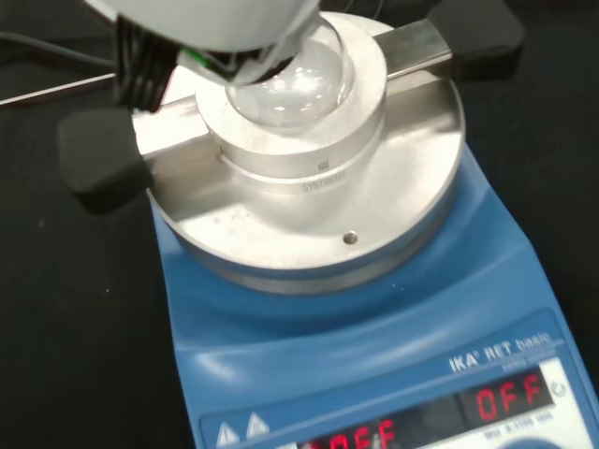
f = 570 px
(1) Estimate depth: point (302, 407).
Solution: 231 mm
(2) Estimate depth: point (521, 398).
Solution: 229 mm
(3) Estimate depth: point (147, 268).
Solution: 324 mm
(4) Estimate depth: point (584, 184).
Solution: 330 mm
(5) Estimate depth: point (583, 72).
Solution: 373 mm
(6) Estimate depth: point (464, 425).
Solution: 226 mm
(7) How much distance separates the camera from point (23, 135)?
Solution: 380 mm
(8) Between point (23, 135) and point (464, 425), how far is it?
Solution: 322 mm
